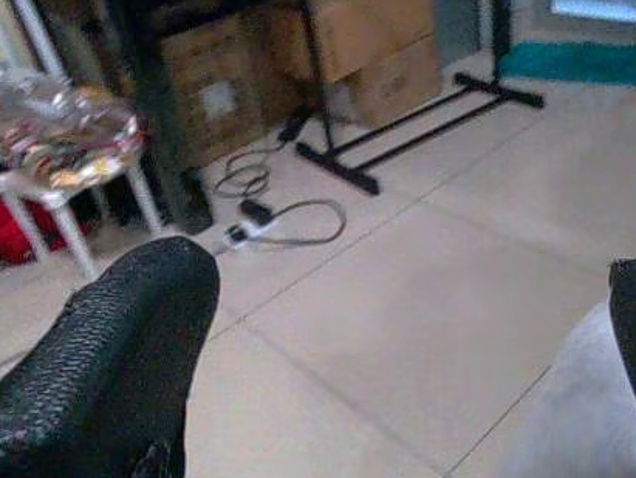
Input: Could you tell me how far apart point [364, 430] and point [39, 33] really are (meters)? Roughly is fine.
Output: Roughly 1.21 m
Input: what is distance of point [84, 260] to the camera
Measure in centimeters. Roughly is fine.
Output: Roughly 149 cm
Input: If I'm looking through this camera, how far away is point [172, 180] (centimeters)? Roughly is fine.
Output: Roughly 154 cm
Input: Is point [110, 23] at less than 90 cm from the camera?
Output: No
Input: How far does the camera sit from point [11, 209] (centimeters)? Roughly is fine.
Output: Roughly 154 cm
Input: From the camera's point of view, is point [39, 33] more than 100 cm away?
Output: Yes
